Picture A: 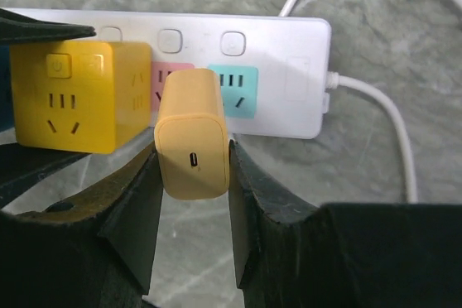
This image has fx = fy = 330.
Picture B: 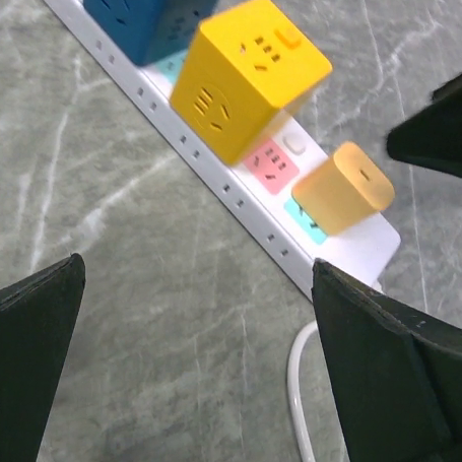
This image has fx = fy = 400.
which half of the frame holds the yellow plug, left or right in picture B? Right
